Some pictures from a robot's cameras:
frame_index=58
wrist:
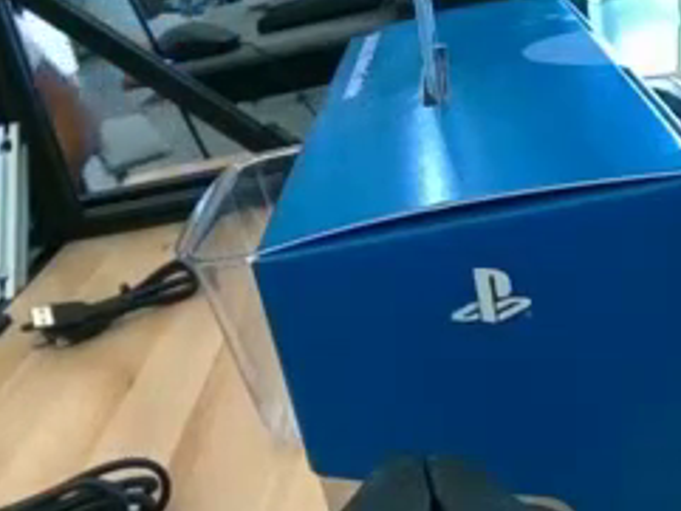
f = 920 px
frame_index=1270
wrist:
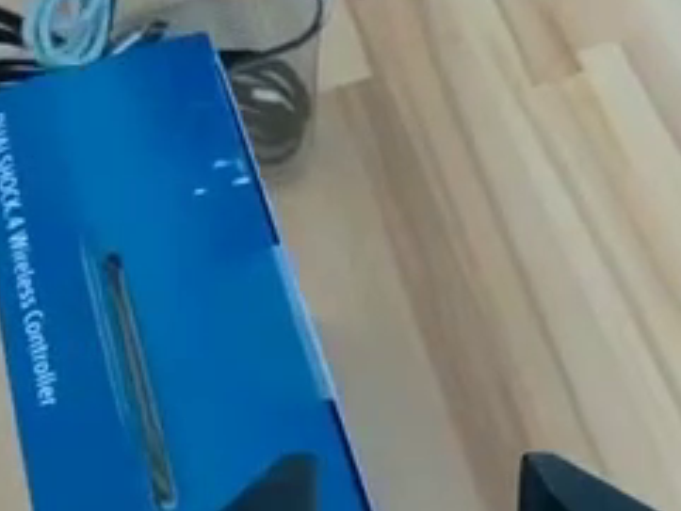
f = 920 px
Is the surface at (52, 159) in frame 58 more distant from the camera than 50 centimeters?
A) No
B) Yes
B)
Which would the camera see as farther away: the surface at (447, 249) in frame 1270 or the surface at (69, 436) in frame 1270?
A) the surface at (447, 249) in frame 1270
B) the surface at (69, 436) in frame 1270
A)
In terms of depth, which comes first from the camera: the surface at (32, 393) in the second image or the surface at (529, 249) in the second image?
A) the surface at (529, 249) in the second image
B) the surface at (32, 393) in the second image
B)
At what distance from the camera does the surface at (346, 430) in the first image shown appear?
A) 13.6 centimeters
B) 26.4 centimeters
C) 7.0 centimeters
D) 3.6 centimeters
A)
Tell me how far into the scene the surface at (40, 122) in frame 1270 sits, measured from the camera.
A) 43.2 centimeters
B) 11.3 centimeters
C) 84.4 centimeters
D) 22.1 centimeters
D)
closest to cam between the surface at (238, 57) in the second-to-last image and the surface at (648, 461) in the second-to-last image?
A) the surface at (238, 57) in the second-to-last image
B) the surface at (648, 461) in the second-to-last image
B)
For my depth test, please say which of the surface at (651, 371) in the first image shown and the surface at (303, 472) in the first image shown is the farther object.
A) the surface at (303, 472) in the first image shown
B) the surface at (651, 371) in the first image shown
A)
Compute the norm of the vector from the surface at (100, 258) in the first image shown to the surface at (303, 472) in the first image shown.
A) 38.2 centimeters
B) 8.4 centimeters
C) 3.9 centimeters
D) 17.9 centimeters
A)
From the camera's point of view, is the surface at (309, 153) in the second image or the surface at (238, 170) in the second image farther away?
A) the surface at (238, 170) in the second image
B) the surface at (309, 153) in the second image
B)
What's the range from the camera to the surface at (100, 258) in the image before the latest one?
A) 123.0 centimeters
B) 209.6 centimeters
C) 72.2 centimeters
C)
